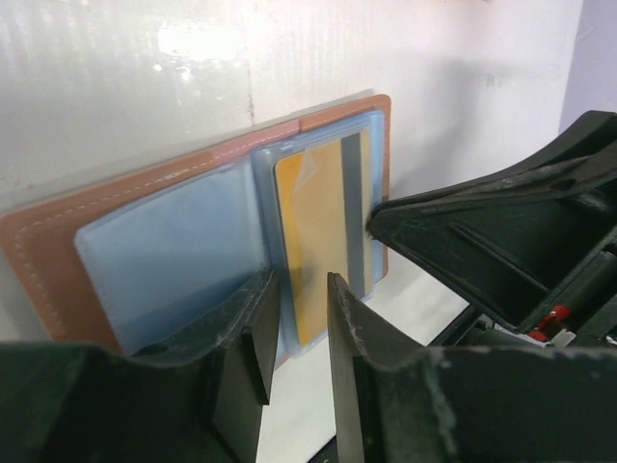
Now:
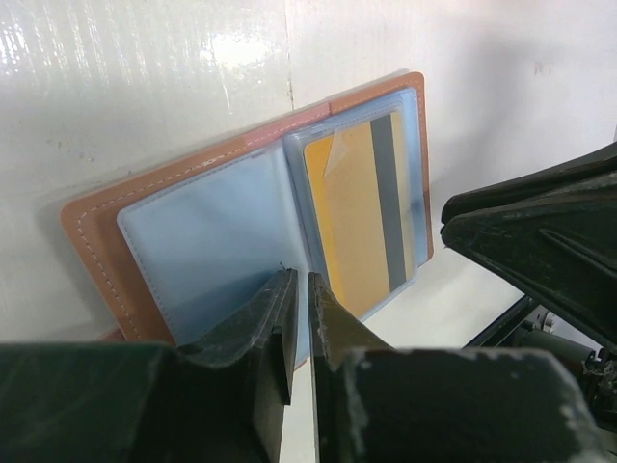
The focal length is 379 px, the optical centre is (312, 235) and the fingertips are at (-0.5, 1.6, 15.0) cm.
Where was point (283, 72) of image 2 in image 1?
[243, 89]
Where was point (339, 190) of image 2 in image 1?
[308, 206]
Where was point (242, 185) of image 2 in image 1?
[209, 200]
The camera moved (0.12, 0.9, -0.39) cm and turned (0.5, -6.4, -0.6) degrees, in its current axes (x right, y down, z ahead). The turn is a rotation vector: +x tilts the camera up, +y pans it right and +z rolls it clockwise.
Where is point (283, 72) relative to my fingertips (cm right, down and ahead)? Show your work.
Match in image 1: (243, 89)
Lens distortion: small
With the camera's turn undone = (243, 89) rotated by (-0.5, 6.4, 0.6) degrees = (288, 94)
Parallax in y = 94 - 72 = 22 px
Pixels from centre = 94 - 235 = -141 px
Depth = (focal length * move down - pixels from centre * move ahead) / parallax = (379 * 0.9 - (-141) * (-0.39)) / 22 = (341.1 - 54.99) / 22 = 286.11 / 22 = 13.0 cm
Right of the camera = (x - centre x) * depth / focal length = (283 - 312) * 13.0 / 379 = -1.0 cm
Down from the camera = (y - centre y) * depth / focal length = (72 - 235) * 13.0 / 379 = -5.6 cm
From the fingertips = (right, down, depth) - fingertips = (-1.0, -5.6, 13.0) - (-0.5, 1.6, 15.0) = (-0.5, -7.2, -2.0) cm
If I closed now, would that point be between the fingertips? no
